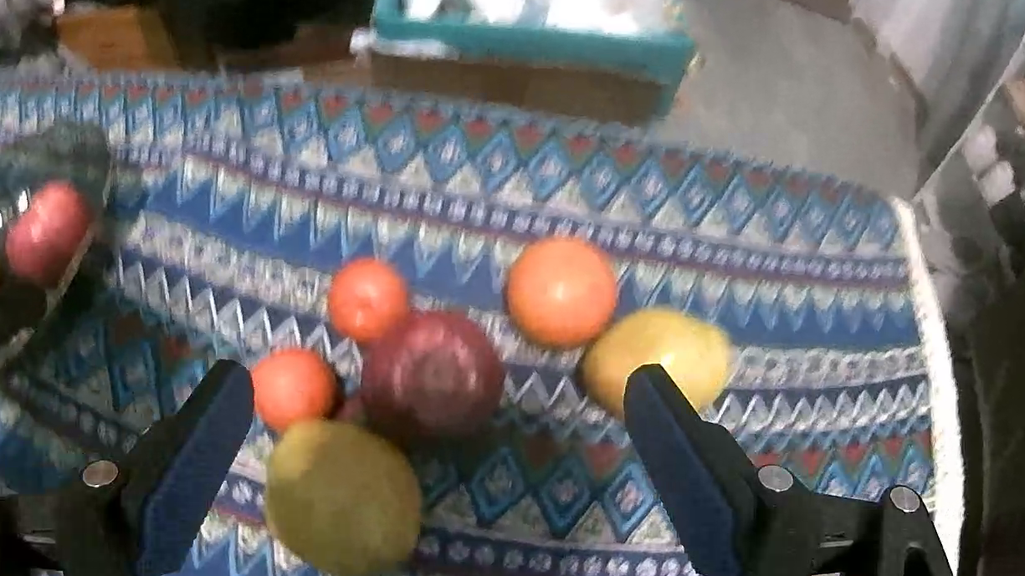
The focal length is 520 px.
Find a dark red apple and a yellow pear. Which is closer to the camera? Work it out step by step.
Dark red apple: pixel (435, 360), depth ≈ 22.6 cm
Yellow pear: pixel (343, 498), depth ≈ 18.3 cm
Comparison: 18.3 < 22.6
Answer: yellow pear
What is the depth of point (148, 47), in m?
0.82
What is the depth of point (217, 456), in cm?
8.8
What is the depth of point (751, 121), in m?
0.94
